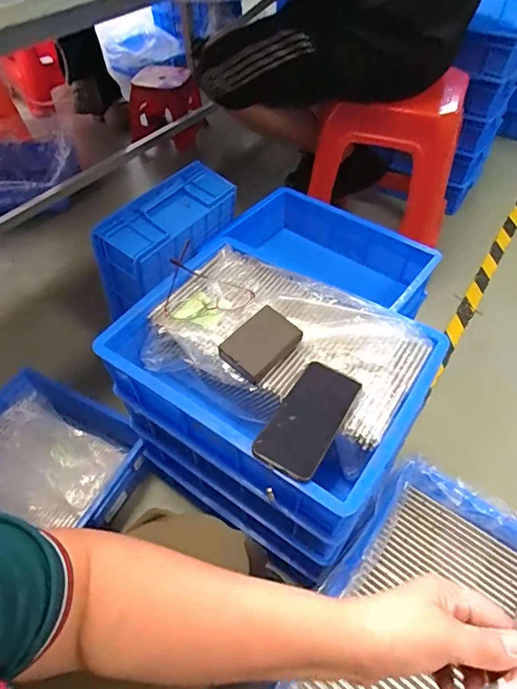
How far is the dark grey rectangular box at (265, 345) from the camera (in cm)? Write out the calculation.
Endpoints: (233, 369), (288, 320)
Actual span ~ 10.1 cm
Apparent span = sqrt((288 - 233)**2 + (369 - 320)**2) = 74 px
Focal length ~ 440 px
Depth = focal length * actual span / apparent span = 440 * 10.1 / 74 = 60.1 cm
